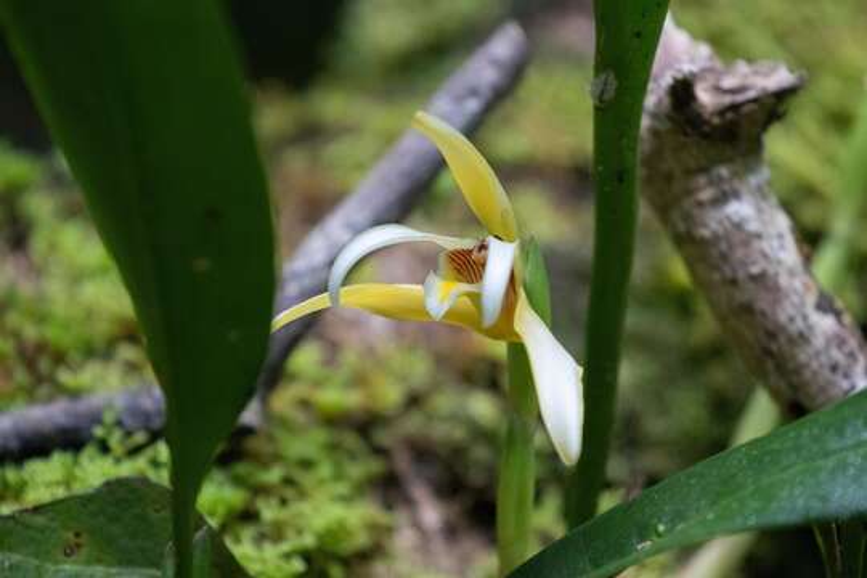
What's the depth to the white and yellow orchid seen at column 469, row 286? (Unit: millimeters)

~175 mm

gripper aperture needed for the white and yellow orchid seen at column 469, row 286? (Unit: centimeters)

~4.1 cm

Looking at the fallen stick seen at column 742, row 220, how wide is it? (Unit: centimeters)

~1.8 cm

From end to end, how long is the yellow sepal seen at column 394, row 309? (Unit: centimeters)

~2.8 cm

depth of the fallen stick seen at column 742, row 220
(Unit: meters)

~0.245 m

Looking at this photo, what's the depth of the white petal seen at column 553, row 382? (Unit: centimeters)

~16.6 cm

